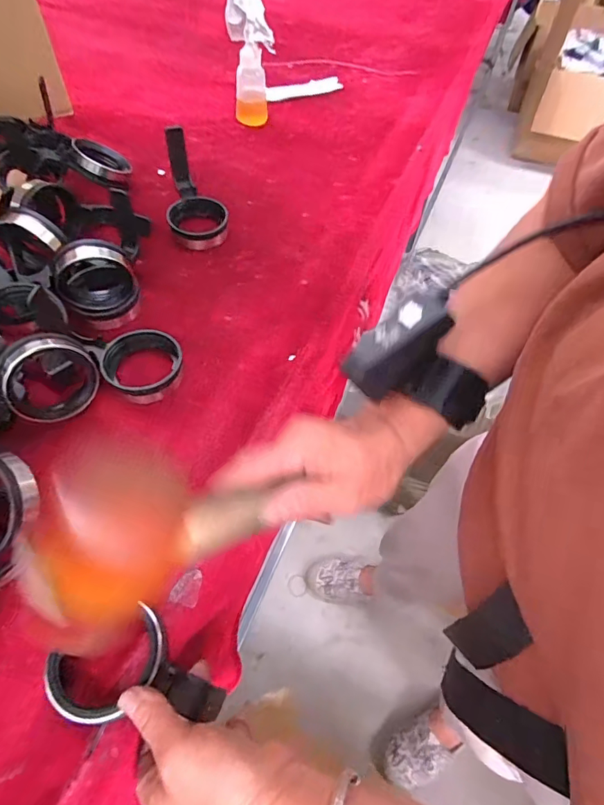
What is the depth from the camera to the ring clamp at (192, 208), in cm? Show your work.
Edges: (165, 129), (225, 238)
True size across the view ≈ 15.0 cm
Size in pixels = √((225 - 165)² + (238 - 129)²) = 124 px
Focal length ≈ 440 px
Depth = focal length · true size / size in pixels = 440 · 15.0 / 124 = 53.2 cm
